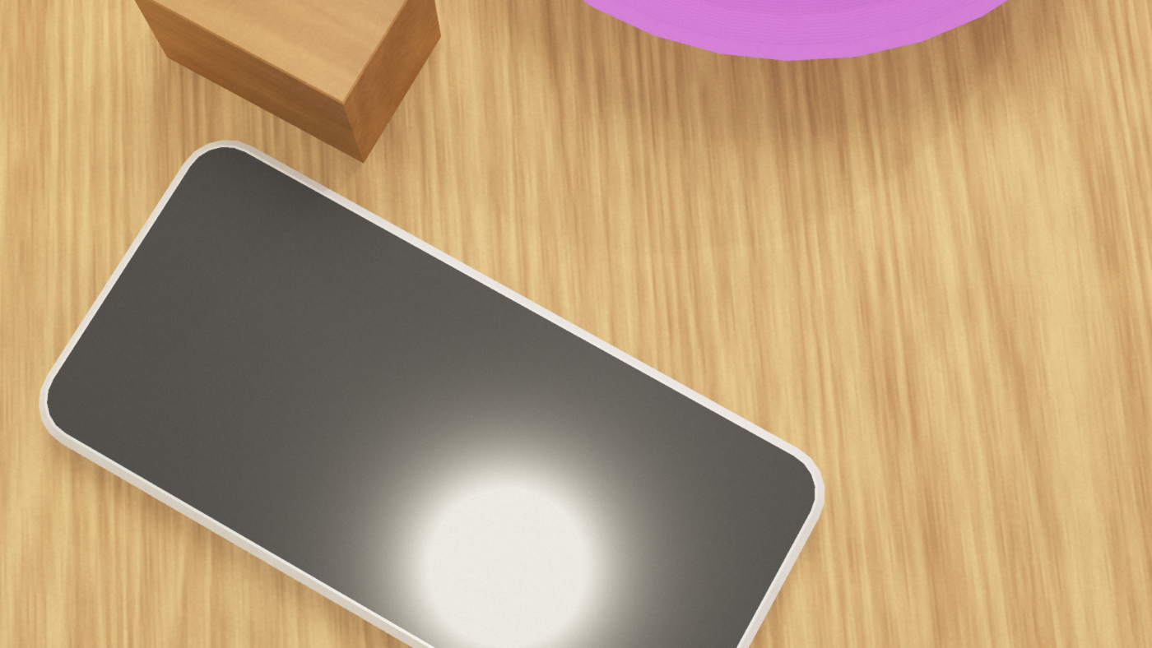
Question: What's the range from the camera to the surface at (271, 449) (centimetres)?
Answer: 37.0 cm

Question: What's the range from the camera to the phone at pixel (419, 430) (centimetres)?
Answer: 37.1 cm

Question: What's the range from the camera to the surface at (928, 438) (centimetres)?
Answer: 37.9 cm

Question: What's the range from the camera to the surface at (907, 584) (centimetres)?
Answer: 37.3 cm

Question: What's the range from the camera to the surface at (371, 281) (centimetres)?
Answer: 37.8 cm

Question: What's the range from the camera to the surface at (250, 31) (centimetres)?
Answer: 36.1 cm

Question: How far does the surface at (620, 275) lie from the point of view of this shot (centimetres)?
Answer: 38.7 cm

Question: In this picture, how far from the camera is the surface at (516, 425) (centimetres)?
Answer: 37.1 cm

